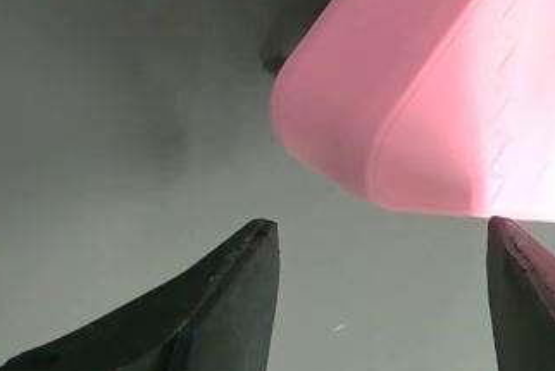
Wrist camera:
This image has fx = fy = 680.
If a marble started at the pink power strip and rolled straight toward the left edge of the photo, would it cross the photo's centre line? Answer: yes
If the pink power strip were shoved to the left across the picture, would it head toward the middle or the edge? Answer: the middle
